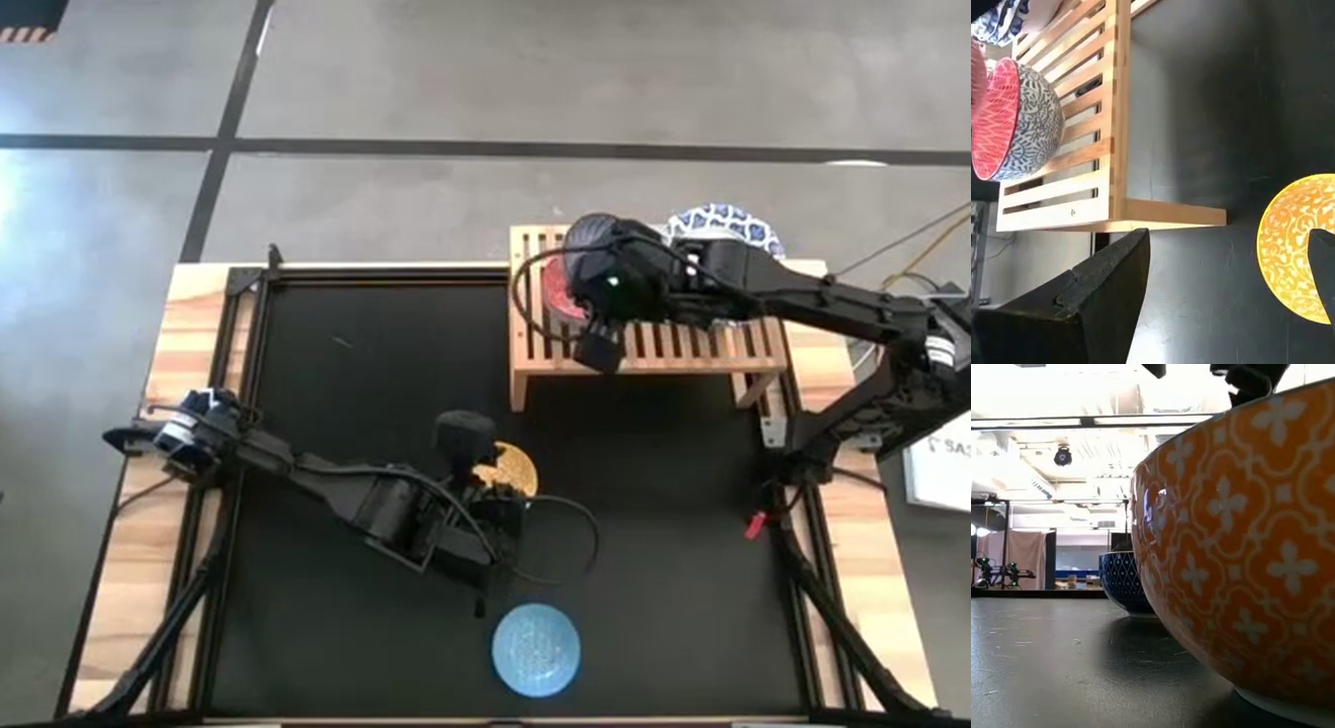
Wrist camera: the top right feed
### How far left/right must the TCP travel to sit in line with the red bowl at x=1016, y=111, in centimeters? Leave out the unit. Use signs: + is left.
17.3

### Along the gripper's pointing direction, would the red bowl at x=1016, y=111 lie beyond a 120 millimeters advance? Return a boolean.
true

